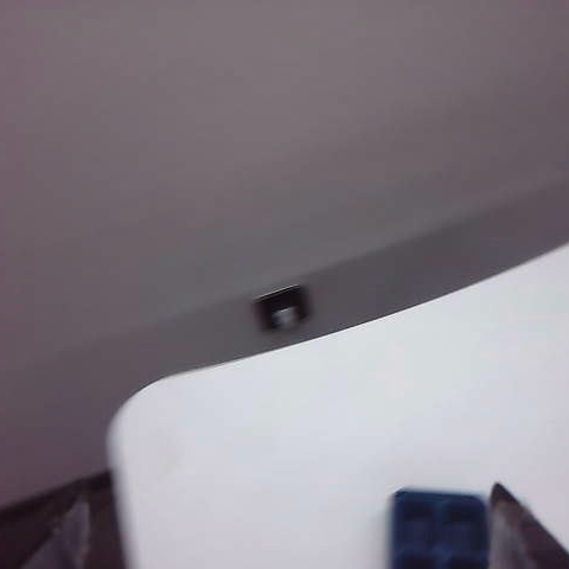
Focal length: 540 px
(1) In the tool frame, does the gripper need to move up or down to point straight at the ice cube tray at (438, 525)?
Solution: Move down.
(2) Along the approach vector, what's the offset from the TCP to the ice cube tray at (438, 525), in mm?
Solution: The ice cube tray at (438, 525): 166 millimeters.
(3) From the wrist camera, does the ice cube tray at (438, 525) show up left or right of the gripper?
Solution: My answer: right.
